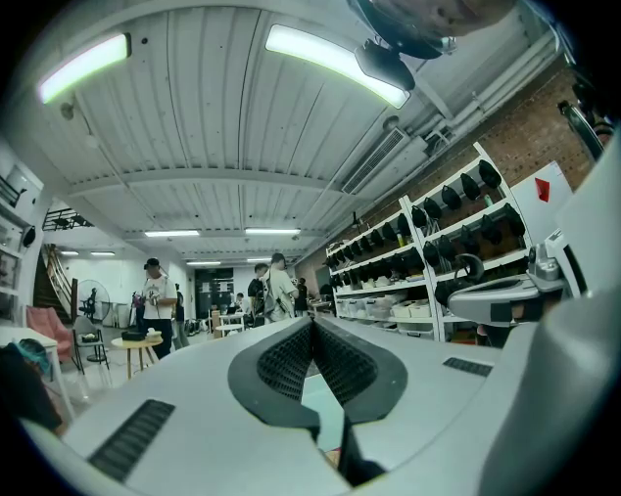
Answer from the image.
Q1. Along the viewing direction, how far away is point 378,206 in metres? Reply in plain English.
A1. The camera sees point 378,206 at a depth of 2.87 meters.

Q2. which one is more distant point 223,208 or point 324,297
Reply in plain English.
A2. As for point 223,208 and point 324,297, the farther away is point 324,297.

Q3. In this picture, how far from the camera is point 294,292 in metres? Reply in plain English.
A3. The camera is separated from point 294,292 by 1.64 meters.

